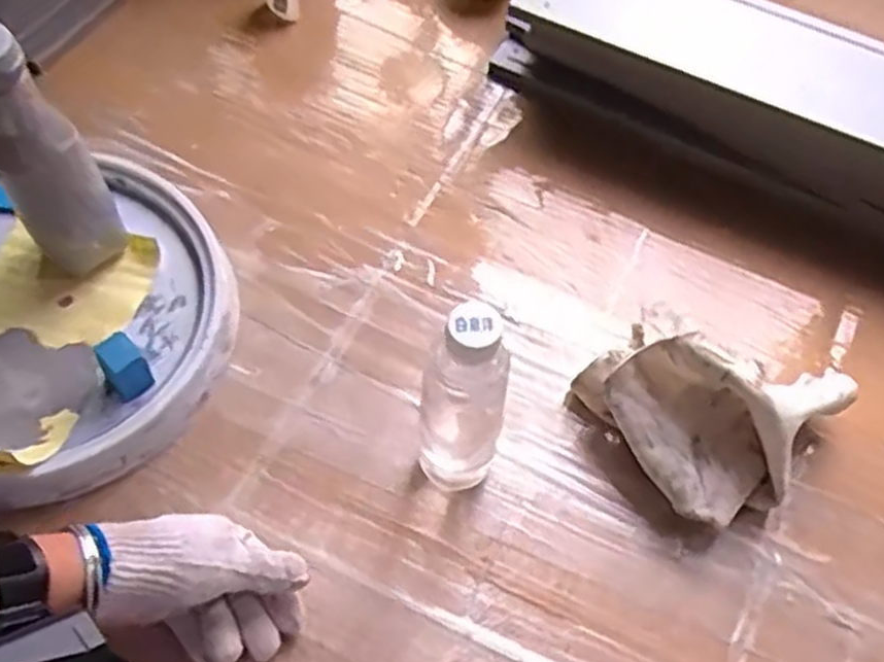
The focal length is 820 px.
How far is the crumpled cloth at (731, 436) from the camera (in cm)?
61.8
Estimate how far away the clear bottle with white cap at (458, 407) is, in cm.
53.4
